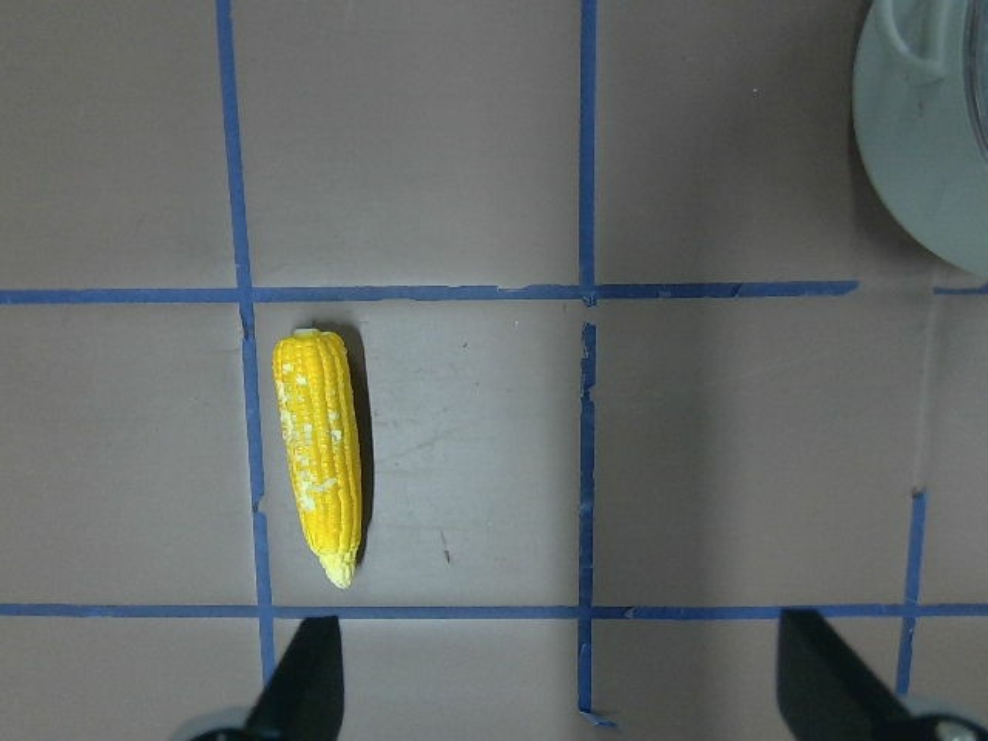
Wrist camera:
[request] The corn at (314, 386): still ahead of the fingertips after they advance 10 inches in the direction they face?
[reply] Yes.
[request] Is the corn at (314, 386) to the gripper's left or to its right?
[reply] Left.
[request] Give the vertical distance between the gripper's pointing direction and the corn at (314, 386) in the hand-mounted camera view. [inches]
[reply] 0.6 inches up.
